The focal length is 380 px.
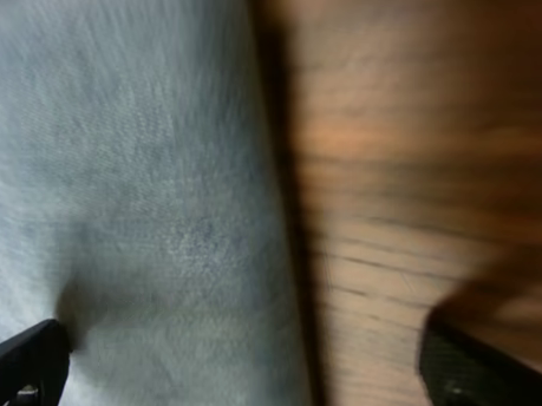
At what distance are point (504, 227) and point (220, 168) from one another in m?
0.063

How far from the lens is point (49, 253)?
0.121 m

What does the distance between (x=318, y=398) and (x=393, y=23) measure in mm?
111

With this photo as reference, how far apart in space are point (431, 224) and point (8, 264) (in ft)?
0.459

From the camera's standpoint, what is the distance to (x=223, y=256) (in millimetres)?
100

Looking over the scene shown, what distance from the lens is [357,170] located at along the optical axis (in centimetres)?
8.8

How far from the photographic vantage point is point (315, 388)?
4.91 inches

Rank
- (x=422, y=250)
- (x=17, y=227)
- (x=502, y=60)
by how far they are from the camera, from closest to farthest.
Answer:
(x=502, y=60) < (x=422, y=250) < (x=17, y=227)

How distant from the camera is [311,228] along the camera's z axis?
99 mm

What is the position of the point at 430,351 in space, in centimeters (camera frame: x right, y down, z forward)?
(3.8, 3.6, 9.5)

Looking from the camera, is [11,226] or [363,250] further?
[11,226]

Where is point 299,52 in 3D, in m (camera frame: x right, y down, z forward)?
(0.006, -0.032, 0.081)

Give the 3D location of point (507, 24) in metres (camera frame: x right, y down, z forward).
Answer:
(0.040, -0.031, 0.068)

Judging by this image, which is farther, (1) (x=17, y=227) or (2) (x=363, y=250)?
(1) (x=17, y=227)

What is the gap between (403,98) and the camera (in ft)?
0.258

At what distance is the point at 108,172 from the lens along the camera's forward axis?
10.1 centimetres

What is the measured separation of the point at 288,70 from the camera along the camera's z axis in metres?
0.084

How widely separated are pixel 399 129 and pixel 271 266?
46 mm

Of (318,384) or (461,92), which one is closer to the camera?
(461,92)

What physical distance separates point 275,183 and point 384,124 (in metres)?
0.028

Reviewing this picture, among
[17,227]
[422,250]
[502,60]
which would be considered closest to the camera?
[502,60]

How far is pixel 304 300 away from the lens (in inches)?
4.35

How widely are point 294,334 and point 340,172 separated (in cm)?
5.1
